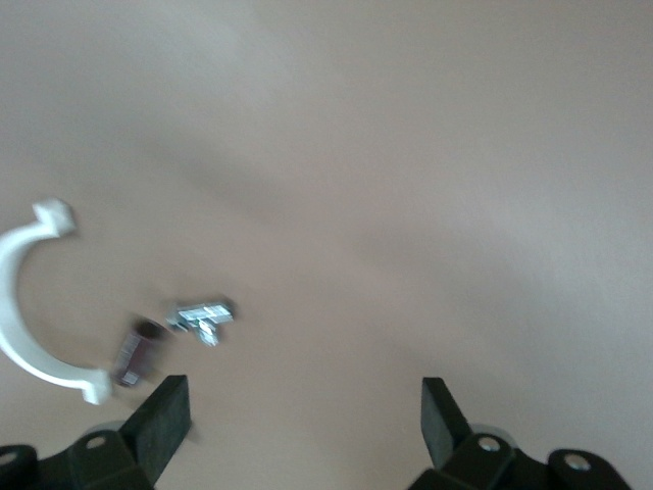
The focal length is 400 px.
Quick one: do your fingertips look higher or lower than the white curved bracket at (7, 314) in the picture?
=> Lower.
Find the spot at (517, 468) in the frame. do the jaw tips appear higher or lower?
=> Higher.
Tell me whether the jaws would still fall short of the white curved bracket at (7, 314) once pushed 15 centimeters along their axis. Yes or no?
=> Yes.
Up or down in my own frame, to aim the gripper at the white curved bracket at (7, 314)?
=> Down.
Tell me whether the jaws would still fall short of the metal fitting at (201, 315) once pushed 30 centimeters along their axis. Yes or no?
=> No.
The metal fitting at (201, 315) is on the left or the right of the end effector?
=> Left.
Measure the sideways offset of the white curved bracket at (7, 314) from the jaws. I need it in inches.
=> 12.1 inches to the left.
